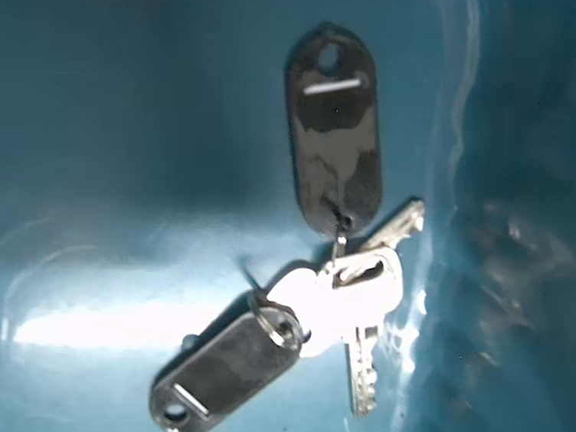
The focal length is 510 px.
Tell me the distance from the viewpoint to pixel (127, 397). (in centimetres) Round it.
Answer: approximately 14 cm
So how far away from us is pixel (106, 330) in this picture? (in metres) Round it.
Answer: approximately 0.13 m
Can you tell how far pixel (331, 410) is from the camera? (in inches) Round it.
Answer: approximately 6 in
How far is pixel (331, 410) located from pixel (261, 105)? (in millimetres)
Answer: approximately 90 mm
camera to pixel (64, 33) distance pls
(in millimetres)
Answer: approximately 106 mm
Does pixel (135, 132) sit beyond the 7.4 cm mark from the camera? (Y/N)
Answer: Y
